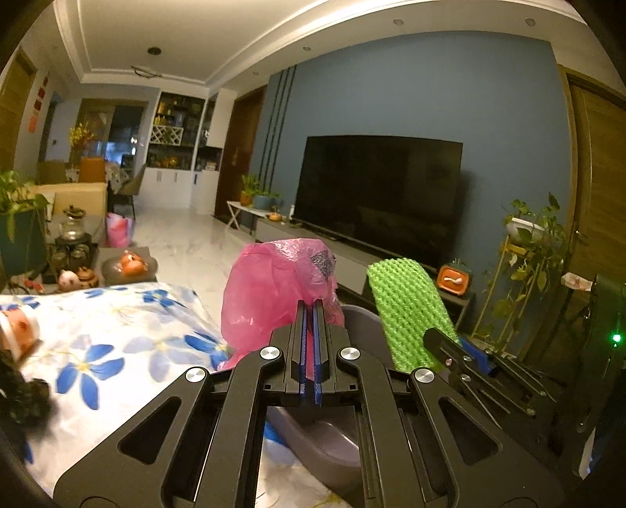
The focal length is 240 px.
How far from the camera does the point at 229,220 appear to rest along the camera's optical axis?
3.564 m

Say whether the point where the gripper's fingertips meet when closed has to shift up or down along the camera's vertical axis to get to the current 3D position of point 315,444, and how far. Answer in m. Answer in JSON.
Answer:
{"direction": "down", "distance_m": 0.110}

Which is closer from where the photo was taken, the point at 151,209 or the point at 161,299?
the point at 161,299

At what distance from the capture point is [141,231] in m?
2.422

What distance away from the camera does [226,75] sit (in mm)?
3079

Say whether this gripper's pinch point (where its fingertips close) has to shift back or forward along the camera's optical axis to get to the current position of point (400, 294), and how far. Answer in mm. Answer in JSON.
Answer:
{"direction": "forward", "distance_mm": 68}

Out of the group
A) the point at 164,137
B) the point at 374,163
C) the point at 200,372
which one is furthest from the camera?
the point at 164,137

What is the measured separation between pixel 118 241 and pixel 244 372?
213.7 cm

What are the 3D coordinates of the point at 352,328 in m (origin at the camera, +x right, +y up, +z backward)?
(0.070, -0.134, -0.388)

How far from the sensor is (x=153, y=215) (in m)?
3.272

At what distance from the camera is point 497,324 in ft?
3.371

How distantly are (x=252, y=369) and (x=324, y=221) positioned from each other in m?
1.975

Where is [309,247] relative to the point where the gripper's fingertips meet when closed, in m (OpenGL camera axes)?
(-0.001, 0.036, -0.003)

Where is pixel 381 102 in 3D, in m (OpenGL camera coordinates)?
(0.590, 1.241, -1.664)

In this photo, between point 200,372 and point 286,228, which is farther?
point 286,228

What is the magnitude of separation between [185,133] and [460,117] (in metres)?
4.632

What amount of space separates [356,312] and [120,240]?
2.024 meters

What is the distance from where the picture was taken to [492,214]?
1171 millimetres

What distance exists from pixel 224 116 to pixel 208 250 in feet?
9.590

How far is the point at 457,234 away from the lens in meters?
1.359

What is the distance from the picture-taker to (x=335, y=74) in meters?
1.994

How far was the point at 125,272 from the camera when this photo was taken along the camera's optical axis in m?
0.579

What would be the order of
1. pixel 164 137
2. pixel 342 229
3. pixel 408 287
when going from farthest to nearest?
pixel 164 137 > pixel 342 229 > pixel 408 287

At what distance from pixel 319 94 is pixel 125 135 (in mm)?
3784

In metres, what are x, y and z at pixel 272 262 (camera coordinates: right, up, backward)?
(-0.021, -0.007, -0.127)

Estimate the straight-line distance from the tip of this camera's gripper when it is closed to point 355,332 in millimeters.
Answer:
284
